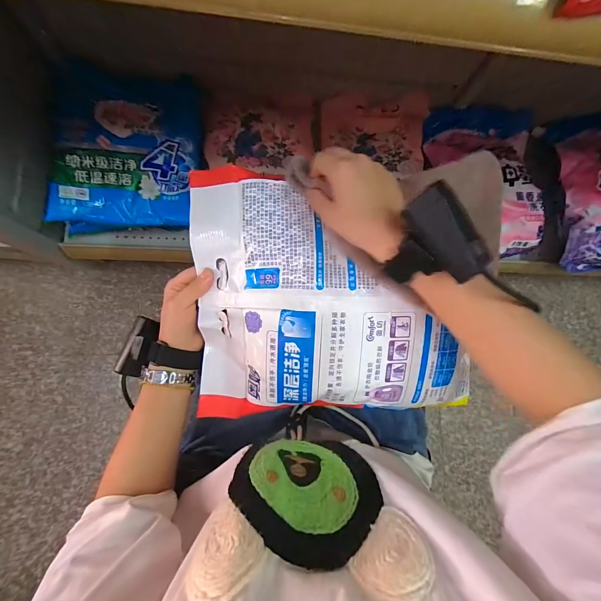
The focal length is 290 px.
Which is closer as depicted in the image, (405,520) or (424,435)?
(405,520)

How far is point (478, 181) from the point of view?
11.71 inches

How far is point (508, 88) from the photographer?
696 millimetres

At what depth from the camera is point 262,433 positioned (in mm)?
388

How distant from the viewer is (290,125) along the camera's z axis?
0.657 m

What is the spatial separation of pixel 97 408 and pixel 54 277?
332 millimetres

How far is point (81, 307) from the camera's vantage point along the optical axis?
696 millimetres

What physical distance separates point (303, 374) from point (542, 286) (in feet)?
2.918

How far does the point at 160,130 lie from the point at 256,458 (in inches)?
24.05

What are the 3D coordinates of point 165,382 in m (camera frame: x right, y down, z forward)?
(-0.151, 0.092, 0.323)

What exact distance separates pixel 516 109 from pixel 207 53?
0.743 m

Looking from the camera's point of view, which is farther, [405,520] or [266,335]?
[266,335]

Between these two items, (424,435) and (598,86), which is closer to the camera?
(424,435)

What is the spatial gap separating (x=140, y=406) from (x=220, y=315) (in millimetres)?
128

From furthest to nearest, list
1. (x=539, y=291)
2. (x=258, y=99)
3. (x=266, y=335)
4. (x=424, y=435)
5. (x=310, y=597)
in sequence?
(x=539, y=291) → (x=258, y=99) → (x=424, y=435) → (x=266, y=335) → (x=310, y=597)

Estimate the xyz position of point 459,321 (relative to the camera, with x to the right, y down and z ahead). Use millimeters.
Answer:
(146, 20, 264)

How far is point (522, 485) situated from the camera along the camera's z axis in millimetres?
231

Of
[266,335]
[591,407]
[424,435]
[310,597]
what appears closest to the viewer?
[310,597]

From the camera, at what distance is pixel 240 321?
0.317 metres

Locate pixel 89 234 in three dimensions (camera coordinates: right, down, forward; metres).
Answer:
(-0.429, -0.133, 0.585)

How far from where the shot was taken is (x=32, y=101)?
0.494 meters

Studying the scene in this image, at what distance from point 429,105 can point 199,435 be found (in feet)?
2.725

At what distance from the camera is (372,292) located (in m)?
0.294
